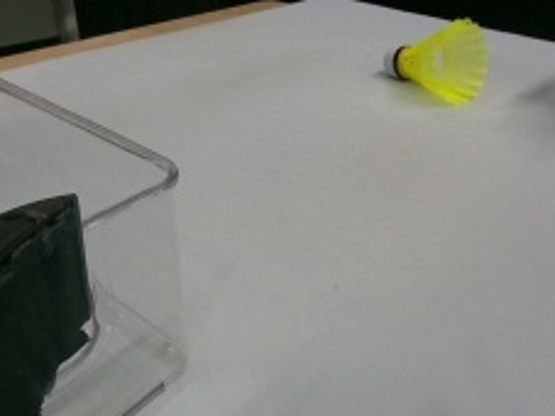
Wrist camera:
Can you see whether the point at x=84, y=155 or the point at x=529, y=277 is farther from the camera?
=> The point at x=529, y=277.
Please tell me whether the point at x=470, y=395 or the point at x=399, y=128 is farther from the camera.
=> The point at x=399, y=128.
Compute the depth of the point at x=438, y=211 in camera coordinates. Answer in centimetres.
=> 28.5 cm.
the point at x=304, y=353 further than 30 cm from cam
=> No.
